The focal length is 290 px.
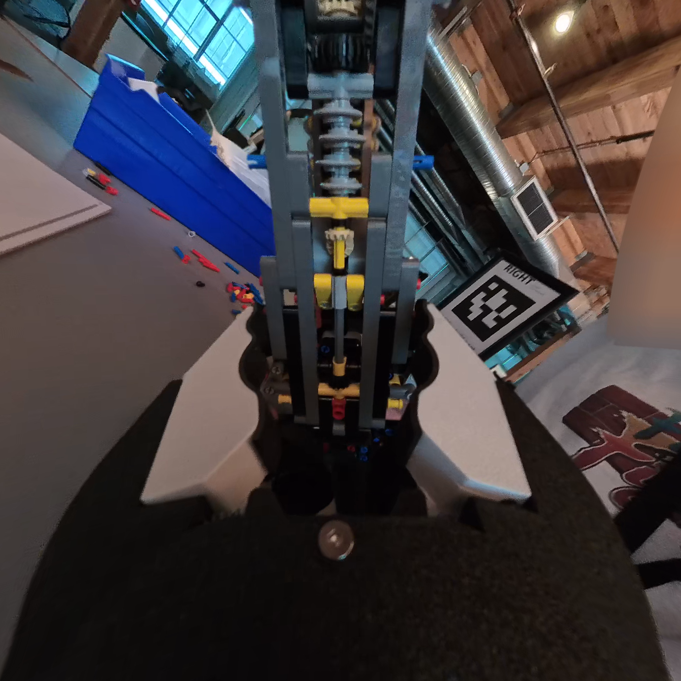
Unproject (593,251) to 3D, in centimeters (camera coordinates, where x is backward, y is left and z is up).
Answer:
(-424.1, -375.1, 131.9)

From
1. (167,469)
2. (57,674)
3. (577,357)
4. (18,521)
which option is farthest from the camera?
(577,357)

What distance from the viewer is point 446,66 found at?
9.206 feet

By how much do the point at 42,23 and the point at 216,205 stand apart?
209.44 inches

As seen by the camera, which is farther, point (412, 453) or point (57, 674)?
point (412, 453)

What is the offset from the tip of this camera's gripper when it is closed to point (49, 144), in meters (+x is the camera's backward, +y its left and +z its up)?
(-0.136, 0.294, 0.183)

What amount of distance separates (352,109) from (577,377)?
0.30 metres

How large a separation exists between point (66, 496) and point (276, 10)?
7.36 inches

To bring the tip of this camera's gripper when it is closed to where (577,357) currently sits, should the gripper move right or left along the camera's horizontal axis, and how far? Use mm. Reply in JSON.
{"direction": "right", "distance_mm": 245}

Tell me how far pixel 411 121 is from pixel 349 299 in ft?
0.22

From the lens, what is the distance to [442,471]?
6.5 centimetres

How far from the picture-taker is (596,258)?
4255mm

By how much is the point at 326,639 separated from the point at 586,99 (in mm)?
3818

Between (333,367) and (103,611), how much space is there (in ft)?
0.35

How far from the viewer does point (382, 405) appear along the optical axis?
0.15 metres

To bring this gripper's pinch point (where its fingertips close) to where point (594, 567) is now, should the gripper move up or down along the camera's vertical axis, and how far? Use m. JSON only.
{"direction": "down", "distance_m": 0.054}

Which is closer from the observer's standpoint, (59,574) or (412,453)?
(59,574)

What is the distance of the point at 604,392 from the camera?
0.24 m

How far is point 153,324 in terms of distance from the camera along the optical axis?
0.22 m

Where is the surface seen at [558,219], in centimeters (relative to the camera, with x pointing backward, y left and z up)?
(-380.7, -290.9, 161.4)

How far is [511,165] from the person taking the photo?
133.26 inches

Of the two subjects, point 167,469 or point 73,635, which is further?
point 167,469

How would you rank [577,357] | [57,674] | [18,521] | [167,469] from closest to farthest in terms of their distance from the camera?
[57,674] < [167,469] < [18,521] < [577,357]

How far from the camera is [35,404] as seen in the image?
0.13 m

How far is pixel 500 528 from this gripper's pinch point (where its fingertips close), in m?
0.11

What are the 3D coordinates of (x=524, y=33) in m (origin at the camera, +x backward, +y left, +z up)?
(-2.215, -1.426, 2.380)

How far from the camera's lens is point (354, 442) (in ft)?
0.51
